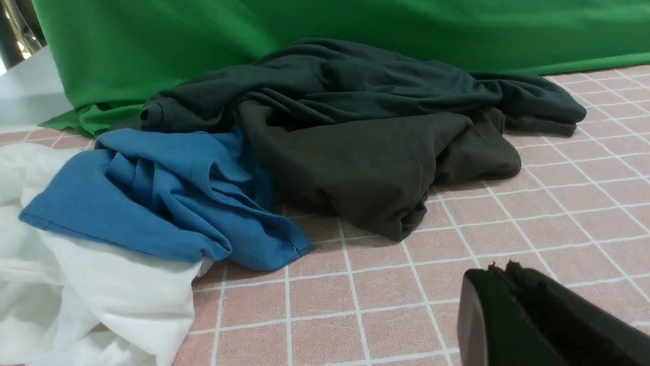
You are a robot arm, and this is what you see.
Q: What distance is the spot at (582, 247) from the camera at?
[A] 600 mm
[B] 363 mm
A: [B] 363 mm
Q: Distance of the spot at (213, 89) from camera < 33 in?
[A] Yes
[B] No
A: [A] Yes
